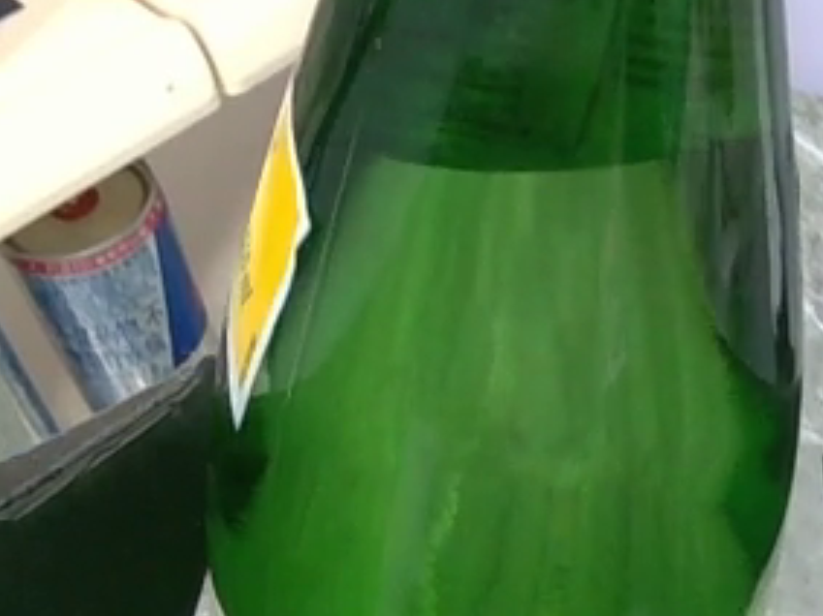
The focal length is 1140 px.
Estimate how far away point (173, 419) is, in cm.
12.9
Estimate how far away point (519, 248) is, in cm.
9.3
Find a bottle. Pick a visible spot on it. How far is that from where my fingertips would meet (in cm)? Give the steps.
Where the fingertips would meet: at (526, 401), depth ≈ 14.9 cm
Bottle: at (501, 469), depth ≈ 10.1 cm
Forward = object depth - fingertip depth = 10.1 - 14.9 = -4.8 cm
Right of the fingertips ≈ 0.0 cm
Down from the fingertips ≈ 0.0 cm
Distance = sqrt(forward^2 + right^2 + down^2) = sqrt((-4.8)^2 + 0.0^2 + 0.0^2) = 4.8 cm
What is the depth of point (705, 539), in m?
0.111
